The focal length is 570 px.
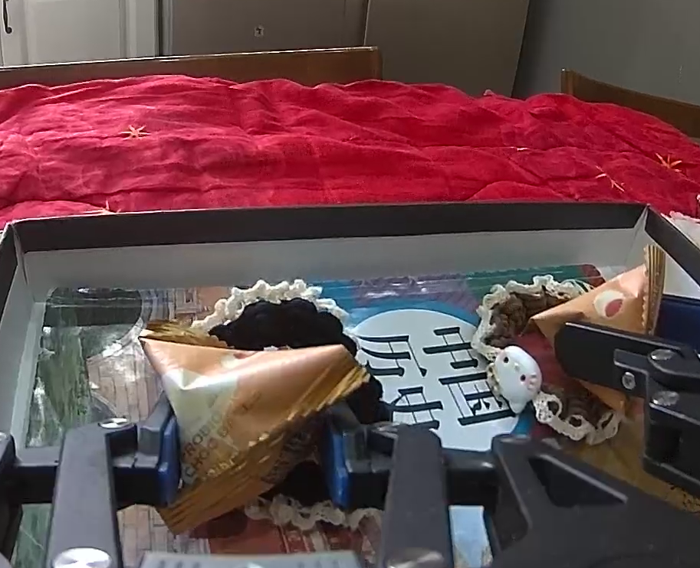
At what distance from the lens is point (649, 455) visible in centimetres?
12.5

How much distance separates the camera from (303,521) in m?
0.148

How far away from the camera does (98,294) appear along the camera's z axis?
8.18 inches

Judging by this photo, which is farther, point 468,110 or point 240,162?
point 468,110

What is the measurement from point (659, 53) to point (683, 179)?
86.0 cm

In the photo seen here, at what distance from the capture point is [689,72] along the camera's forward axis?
0.998 meters

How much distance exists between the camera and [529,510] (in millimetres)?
74

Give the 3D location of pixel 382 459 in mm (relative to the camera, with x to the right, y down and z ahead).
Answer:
(7, 34, 107)

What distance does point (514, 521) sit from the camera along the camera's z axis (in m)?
0.077

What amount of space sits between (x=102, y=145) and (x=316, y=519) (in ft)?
0.869

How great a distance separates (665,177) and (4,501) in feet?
1.609

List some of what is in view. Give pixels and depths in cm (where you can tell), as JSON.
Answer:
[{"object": "black lace-edged scrunchie", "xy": [288, 315]}, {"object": "red bear-print quilt", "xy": [181, 151], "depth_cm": 32.3}, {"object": "gold triangular snack packet", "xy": [250, 403], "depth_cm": 12.6}, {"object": "white charm", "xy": [514, 373], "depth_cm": 19.7}, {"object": "shallow black box", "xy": [334, 223], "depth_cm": 23.5}]

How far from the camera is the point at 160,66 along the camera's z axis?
52.0 centimetres

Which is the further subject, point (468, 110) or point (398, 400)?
point (468, 110)

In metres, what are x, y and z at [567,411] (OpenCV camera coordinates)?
(0.078, 0.045, 0.189)

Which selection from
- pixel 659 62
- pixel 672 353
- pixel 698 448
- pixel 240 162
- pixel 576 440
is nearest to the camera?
pixel 698 448

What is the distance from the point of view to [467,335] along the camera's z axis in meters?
0.229

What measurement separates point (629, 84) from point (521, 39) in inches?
13.94
